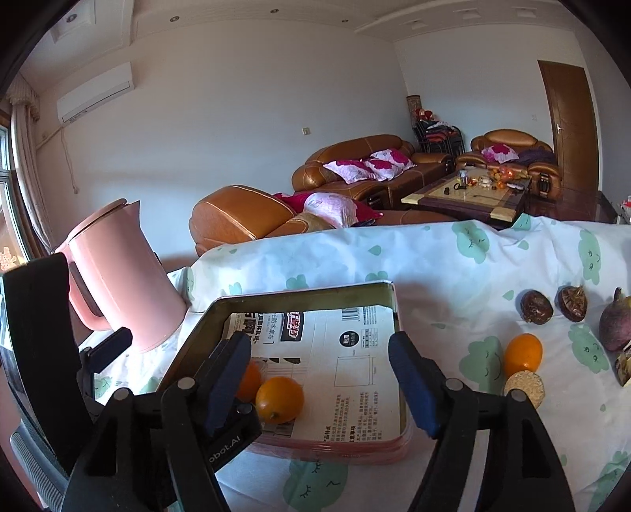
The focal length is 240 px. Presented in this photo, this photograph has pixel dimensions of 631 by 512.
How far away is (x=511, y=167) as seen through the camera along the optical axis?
6.423 ft

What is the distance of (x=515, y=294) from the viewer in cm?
18.7

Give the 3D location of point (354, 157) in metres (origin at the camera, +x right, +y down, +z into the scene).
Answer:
(0.423, -1.321, 2.579)

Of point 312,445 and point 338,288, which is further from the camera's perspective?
point 338,288

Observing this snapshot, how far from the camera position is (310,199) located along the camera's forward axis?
135.9 cm

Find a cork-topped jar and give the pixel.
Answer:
(523, 388)

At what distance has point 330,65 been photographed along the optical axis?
7.933 ft

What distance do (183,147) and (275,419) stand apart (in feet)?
7.961

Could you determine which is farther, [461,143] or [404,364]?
[461,143]

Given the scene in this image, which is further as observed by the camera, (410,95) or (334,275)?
(410,95)

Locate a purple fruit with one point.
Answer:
(615,323)

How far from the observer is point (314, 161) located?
8.080ft

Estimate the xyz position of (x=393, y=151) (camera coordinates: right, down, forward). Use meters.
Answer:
(0.951, -1.527, 2.702)

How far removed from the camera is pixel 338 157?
2.501m

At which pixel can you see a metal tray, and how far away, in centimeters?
(308,294), 24.1 centimeters

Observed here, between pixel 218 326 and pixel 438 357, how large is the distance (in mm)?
236

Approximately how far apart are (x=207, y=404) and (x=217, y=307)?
0.216 meters

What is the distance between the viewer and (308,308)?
25.6 centimetres

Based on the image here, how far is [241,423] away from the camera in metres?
0.089

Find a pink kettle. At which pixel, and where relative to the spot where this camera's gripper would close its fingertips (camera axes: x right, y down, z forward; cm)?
[126,276], offset (-27.1, -3.0, 13.4)

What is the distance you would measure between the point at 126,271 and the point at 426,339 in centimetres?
37.7
